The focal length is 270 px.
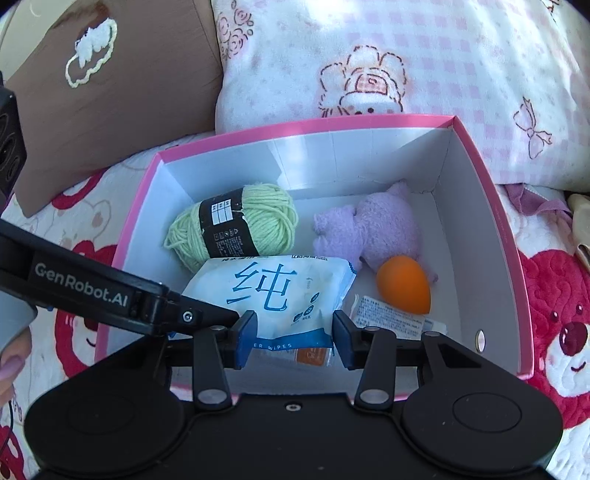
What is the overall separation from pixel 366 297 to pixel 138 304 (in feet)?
0.59

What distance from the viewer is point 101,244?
13.40 inches

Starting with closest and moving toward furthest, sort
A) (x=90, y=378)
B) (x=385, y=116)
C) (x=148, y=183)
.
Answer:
(x=90, y=378), (x=385, y=116), (x=148, y=183)

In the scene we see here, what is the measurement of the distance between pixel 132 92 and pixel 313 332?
1.308ft

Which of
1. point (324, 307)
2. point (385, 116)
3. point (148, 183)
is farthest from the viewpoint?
point (148, 183)

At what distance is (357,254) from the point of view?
0.767 ft

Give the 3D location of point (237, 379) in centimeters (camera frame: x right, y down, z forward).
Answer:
(-5.0, 11.1, 22.5)

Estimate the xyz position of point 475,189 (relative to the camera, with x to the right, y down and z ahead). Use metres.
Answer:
(0.138, -0.050, 0.169)

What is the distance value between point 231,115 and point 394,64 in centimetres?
18.8

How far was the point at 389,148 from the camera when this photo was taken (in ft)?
0.73

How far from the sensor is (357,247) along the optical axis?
9.13 inches

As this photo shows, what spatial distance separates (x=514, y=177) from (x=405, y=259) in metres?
0.21

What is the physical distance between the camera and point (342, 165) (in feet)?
0.81

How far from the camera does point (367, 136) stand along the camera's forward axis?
211 mm

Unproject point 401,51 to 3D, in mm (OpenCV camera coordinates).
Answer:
(114, -213, 212)

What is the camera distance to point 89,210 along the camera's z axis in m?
0.38

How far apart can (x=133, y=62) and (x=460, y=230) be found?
1.444ft

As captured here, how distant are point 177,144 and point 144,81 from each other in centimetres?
12.7

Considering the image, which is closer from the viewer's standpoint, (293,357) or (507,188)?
(293,357)

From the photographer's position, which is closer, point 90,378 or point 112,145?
point 90,378

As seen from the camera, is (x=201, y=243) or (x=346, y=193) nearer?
(x=201, y=243)

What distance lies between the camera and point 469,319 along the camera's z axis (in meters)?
0.19

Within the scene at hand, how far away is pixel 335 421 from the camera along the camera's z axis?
0.05 meters
